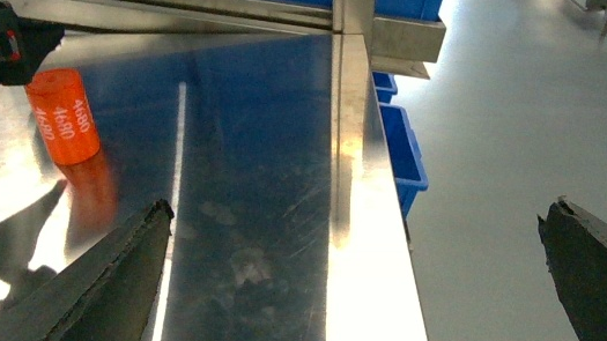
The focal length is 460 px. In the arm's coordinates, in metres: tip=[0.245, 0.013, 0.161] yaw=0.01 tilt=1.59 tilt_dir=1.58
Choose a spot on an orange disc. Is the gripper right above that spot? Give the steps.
Orange disc: at (56, 93)
Spot straight below the gripper: below the picture
Gap right in the picture ≈ -0.239 m
Gap up in the picture ≈ 0.284 m
Picture right, in the arm's axes = (cos(yaw), sin(yaw)) = (cos(0.01), sin(0.01)) = (1.000, 0.010)
Picture up, in the arm's axes = (-sin(yaw), cos(yaw)) = (-0.010, 1.000)
Move = gap right × picture right + gap up × picture up = -0.239 × (1.000, 0.010) + 0.284 × (-0.010, 1.000) = (-0.242, 0.282) m
New position = tip + move = (0.245, 0.013) + (-0.242, 0.282) = (0.003, 0.295) m
Distance to move = √((-0.242)² + 0.282²) = 0.372 m
Lined up (within 0.02 m)? 0.372 ≥ 0.02, so no
